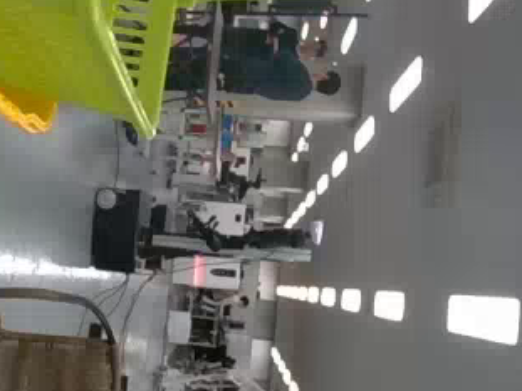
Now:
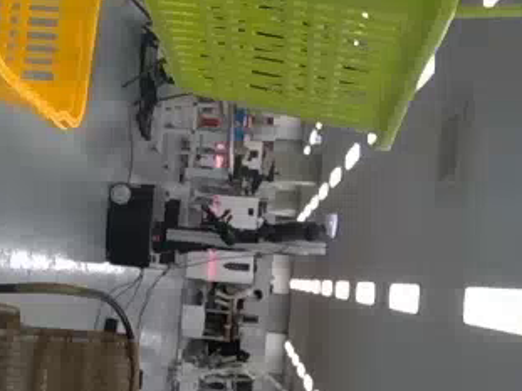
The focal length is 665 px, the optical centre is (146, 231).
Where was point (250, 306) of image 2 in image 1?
[237, 312]
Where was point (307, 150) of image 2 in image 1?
[295, 157]
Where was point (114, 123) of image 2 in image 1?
[101, 129]
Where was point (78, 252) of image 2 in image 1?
[62, 257]
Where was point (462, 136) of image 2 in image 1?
[447, 145]
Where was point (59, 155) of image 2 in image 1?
[45, 159]
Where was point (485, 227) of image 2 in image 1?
[469, 236]
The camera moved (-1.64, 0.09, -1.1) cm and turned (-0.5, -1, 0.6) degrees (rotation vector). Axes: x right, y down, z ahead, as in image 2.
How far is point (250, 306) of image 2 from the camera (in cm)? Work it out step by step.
Match in image 1: (237, 312)
Lens distortion: small
Without the rotation = (237, 312) rotated by (0.5, 1, -0.6) degrees = (250, 305)
Disparity in y = 305 - 306 = -1 px, too small to triangulate
Depth: about 771.1 cm
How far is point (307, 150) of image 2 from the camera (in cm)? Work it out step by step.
Match in image 1: (295, 157)
Lens distortion: small
Without the rotation = (295, 157) rotated by (0.5, 1, -0.6) degrees = (307, 149)
Disparity in y = 149 - 150 = -1 px, too small to triangulate
Depth: about 745.7 cm
